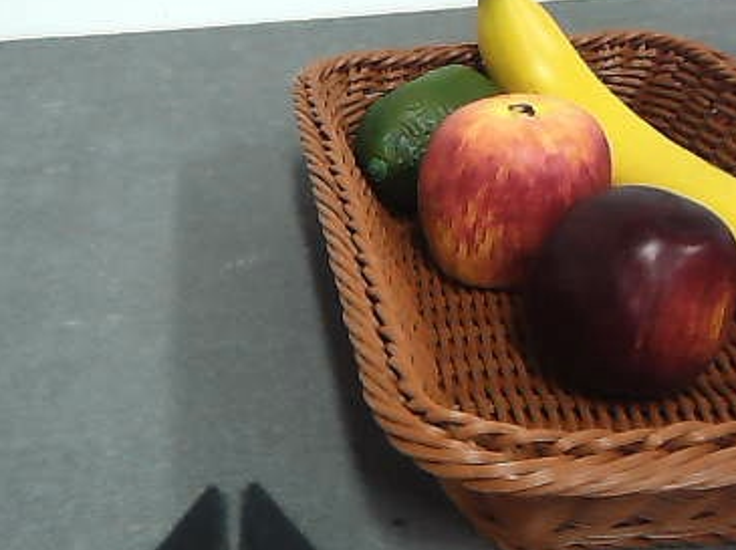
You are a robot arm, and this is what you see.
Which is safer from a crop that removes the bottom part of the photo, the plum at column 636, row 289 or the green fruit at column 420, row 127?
the green fruit
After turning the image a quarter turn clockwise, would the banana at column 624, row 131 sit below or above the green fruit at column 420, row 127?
below
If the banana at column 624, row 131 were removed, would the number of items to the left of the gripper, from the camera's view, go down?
no
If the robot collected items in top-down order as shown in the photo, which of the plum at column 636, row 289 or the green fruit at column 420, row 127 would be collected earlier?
the green fruit
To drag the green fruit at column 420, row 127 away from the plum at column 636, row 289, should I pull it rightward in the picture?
no
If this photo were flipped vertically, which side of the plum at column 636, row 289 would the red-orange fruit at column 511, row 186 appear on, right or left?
left
